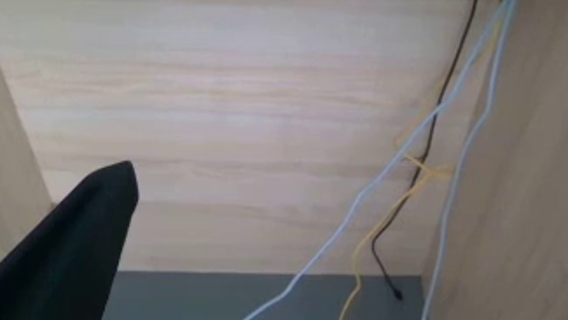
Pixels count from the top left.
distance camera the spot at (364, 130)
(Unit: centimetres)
103.1

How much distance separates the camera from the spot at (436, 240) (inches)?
46.6

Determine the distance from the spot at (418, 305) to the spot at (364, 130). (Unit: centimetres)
44.3

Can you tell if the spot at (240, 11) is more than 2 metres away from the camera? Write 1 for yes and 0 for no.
0

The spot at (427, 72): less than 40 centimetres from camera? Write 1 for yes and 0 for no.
0

